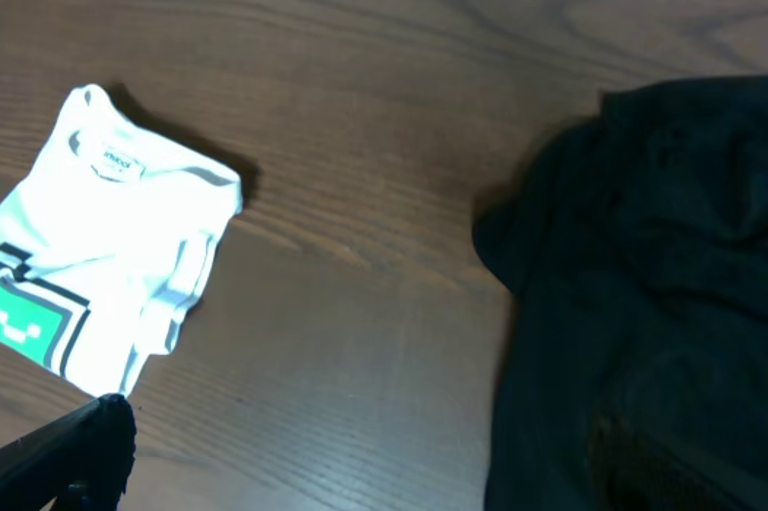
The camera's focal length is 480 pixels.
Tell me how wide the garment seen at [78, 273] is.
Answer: 7 inches
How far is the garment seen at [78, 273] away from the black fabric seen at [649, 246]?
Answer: 17 inches
